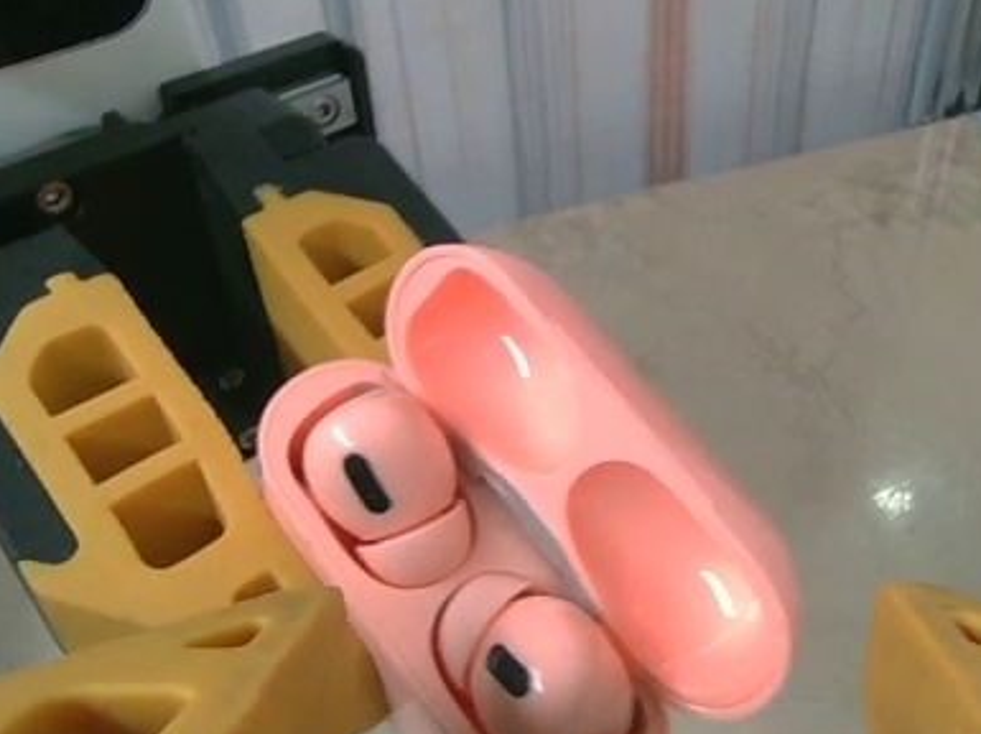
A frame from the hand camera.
### If the robot turned its wrist camera as little as possible so that the lid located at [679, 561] ended up dead centre, would it turn right or left?
right

### Which edge of the photo, left or right, is the lid nearer to?
right

### If this photo were flipped upside down, would the seated earbud located at [549, 684] appear below the lid?
no

